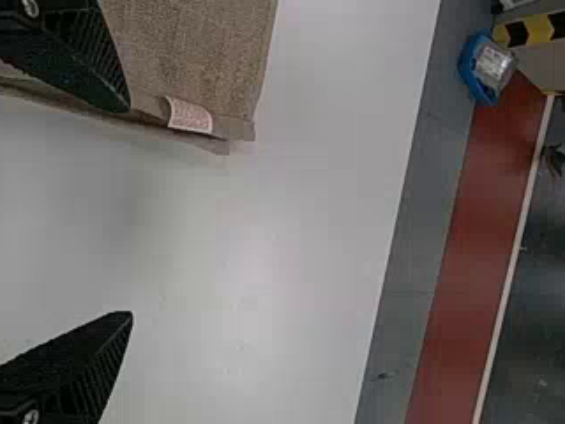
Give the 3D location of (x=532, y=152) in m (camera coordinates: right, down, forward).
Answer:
(1.613, -0.382, 2.443)

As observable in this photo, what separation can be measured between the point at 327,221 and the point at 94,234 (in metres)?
0.19

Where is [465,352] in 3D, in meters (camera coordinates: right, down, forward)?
(1.097, 0.843, 2.283)

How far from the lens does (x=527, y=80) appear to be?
225.1cm

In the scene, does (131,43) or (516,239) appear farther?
(516,239)

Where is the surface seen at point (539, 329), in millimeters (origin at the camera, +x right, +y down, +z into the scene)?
(2027, 927, 2989)

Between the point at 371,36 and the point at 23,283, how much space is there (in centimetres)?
31.8

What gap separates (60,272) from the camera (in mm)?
219

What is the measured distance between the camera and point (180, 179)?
0.828 ft

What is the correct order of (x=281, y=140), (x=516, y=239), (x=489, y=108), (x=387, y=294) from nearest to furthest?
(x=281, y=140) → (x=387, y=294) → (x=489, y=108) → (x=516, y=239)

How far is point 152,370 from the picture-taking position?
26.1 centimetres

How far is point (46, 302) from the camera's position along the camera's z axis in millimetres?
217

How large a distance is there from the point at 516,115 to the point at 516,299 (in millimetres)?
1262

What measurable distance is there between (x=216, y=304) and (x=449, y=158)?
6.064 ft

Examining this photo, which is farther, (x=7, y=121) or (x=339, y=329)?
(x=339, y=329)

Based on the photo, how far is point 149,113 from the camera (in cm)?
21.6

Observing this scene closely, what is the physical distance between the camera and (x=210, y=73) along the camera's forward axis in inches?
9.60

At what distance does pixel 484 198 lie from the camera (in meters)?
2.15

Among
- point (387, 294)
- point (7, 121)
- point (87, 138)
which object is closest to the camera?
point (7, 121)

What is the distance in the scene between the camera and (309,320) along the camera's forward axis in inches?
13.42

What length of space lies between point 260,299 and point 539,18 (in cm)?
214.3

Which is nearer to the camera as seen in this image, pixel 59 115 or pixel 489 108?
pixel 59 115

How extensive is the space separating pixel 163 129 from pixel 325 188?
149 millimetres
